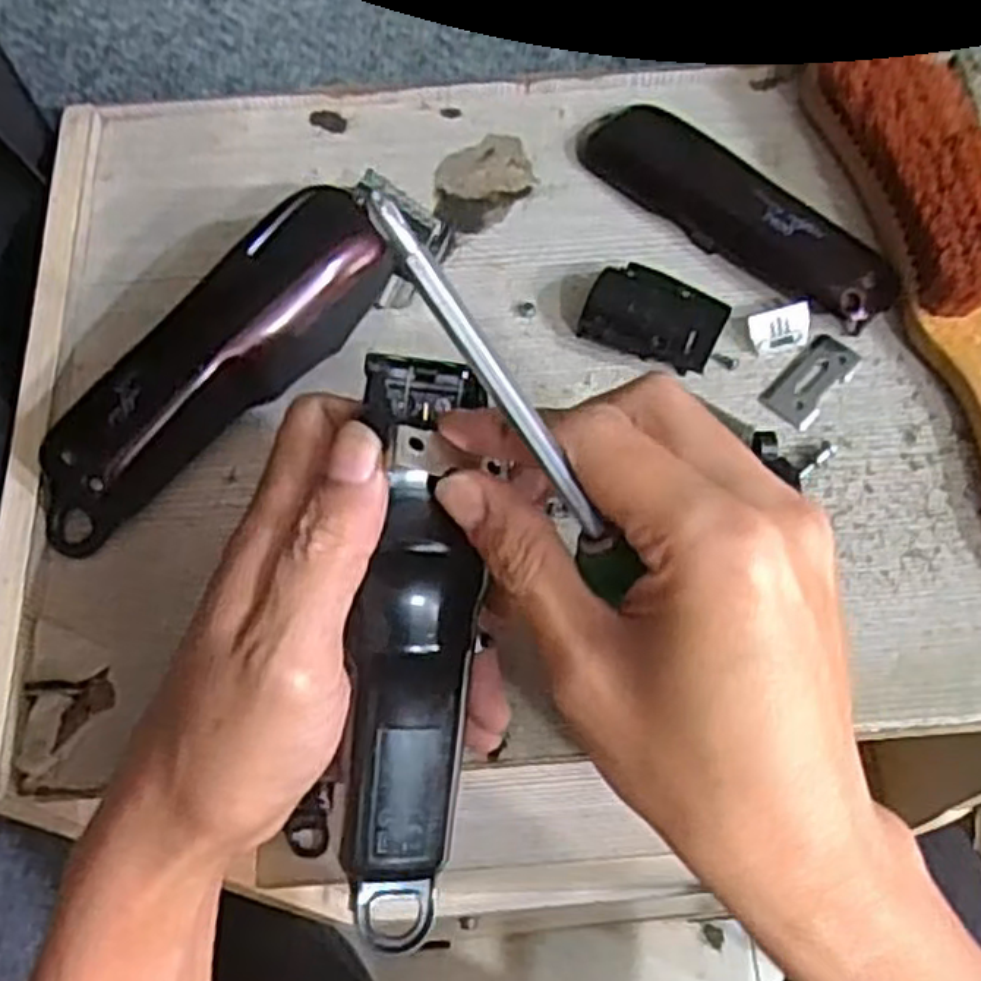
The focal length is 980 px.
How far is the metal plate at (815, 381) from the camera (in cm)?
37.2
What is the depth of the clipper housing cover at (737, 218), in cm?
39.6
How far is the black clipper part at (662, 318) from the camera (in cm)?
37.3
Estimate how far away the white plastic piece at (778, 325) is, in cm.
37.6
